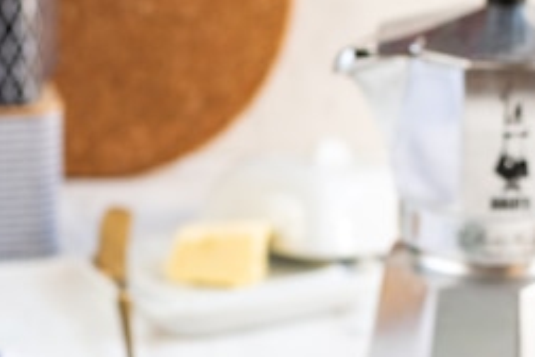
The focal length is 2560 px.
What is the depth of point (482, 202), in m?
0.804
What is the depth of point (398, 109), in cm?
82.1
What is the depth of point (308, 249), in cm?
97.3
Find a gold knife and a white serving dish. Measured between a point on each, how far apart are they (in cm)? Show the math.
Gold knife: pixel (122, 279), depth: about 96.4 cm
White serving dish: pixel (249, 298), depth: about 94.1 cm
Gap across the image: about 4.7 cm
Depth gap = 96.4 - 94.1 = 2.3 cm
Total distance = sqrt(gap across the image^2 + depth gap^2) = sqrt(4.7^2 + 2.3^2) = 5.2 cm
